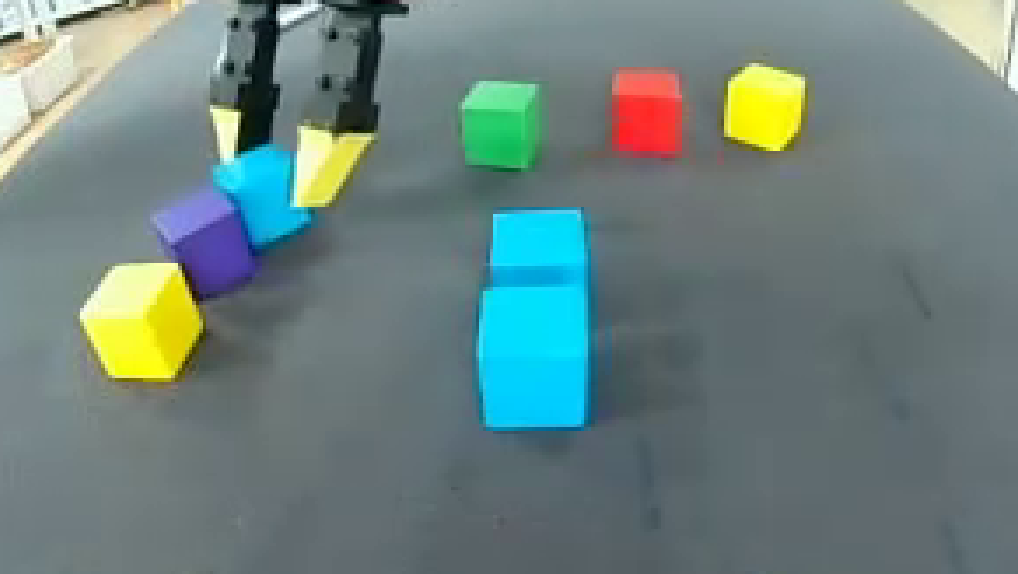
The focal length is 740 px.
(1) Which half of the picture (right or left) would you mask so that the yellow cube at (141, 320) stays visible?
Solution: Right.
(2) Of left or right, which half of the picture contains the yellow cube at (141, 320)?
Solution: Left.
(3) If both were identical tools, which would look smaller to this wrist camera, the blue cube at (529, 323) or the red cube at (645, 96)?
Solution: The red cube.
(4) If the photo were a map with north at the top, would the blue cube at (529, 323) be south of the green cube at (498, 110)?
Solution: Yes.
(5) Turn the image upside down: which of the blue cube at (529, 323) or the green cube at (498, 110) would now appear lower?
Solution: The green cube.
